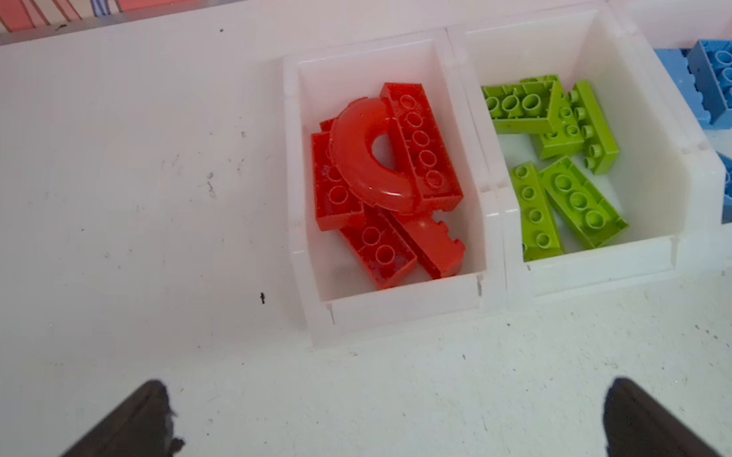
| front-most of the red bin at <401, 308>, pixel <356, 261> | the red bin at <401, 308> |
| pixel <51, 279> distance from viewpoint | 356 millimetres |
| distance from camera to pixel <525, 169> | 309 millimetres |
| farther from viewpoint pixel <707, 100> vs pixel <9, 186> | pixel <9, 186> |
| pixel <715, 96> distance from lens | 302 millimetres |
| pixel <609, 219> depth (from camera) | 313 millimetres |
| direct distance the red bin at <401, 308>–pixel <707, 100> | 272 millimetres |
| range pixel <9, 186> to pixel <609, 219> | 483 millimetres |
